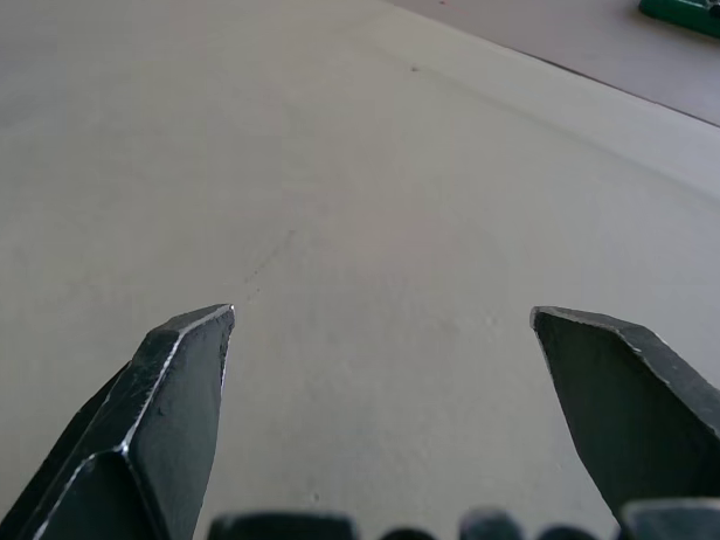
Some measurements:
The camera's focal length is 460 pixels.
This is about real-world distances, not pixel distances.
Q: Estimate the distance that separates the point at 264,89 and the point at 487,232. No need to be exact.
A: 13 cm
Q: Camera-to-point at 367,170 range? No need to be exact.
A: 18 cm
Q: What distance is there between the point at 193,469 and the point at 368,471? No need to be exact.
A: 5 cm
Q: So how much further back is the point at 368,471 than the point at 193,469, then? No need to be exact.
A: 4 cm
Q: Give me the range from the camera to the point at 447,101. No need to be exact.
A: 21 cm
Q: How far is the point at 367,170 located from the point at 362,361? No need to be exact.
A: 8 cm
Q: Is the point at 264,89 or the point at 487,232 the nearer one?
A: the point at 487,232
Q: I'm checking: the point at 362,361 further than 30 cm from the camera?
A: no
